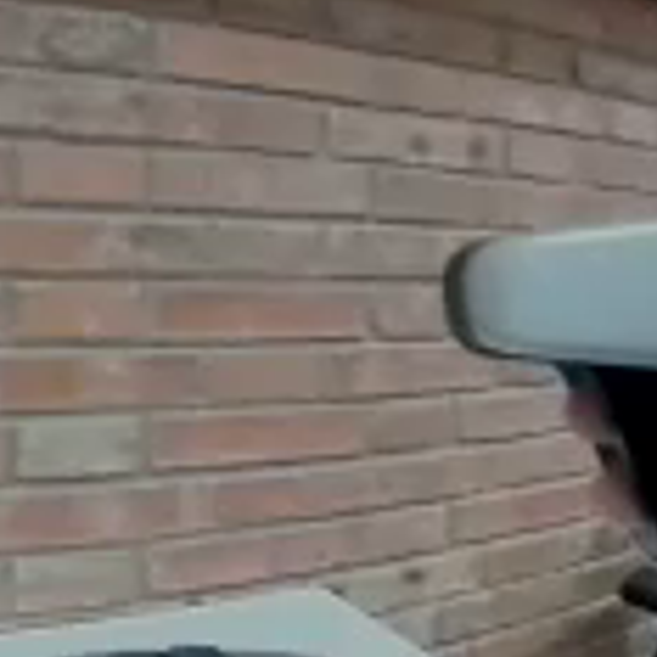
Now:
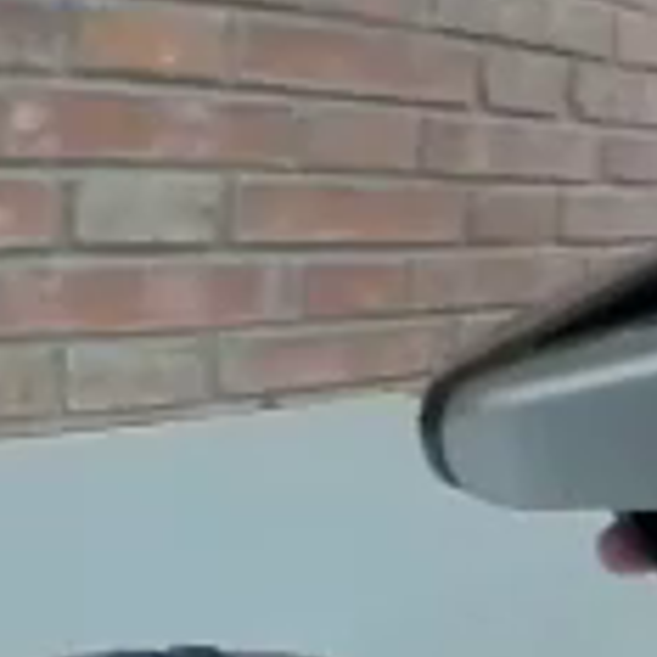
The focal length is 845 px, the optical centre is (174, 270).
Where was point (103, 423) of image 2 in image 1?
[47, 622]
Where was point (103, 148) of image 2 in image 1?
[39, 401]
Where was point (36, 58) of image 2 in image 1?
out of view
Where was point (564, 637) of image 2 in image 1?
out of view
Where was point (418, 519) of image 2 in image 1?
out of view
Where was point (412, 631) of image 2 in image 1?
out of view
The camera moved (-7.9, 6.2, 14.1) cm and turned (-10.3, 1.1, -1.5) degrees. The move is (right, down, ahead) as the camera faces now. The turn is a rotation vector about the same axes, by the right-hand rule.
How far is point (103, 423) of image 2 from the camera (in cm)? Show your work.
In image 1: (47, 622)
Lens distortion: too large to triangulate
Estimated depth: about 59.7 cm
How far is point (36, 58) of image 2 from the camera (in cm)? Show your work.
In image 1: out of view, so can't triangulate
Estimated depth: about 52.5 cm
